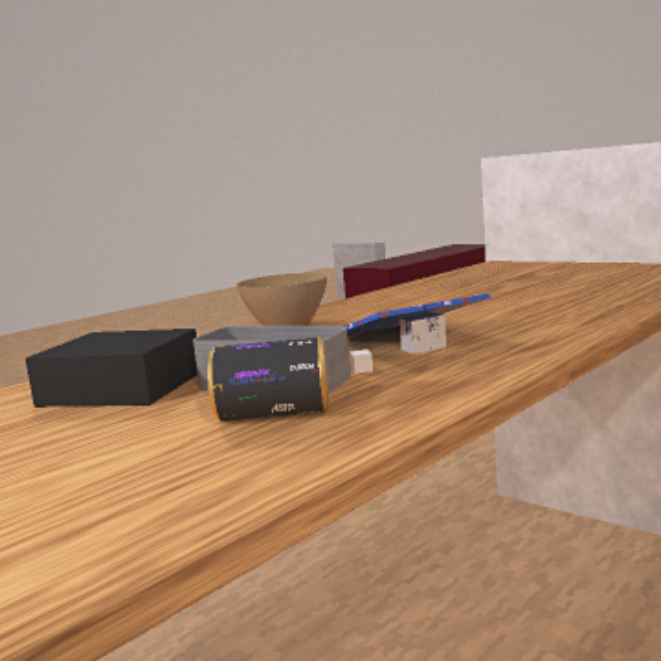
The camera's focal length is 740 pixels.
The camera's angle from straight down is 78°.
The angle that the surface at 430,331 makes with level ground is 90°.
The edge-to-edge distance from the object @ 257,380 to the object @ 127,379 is 9.6 cm.
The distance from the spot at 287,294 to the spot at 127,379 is 34.5 cm.
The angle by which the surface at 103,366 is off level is 89°.
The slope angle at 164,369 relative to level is 90°.
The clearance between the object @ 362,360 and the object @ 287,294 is 25.2 cm.
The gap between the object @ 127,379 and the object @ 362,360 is 19.5 cm.
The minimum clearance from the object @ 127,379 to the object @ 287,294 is 19.8 cm.
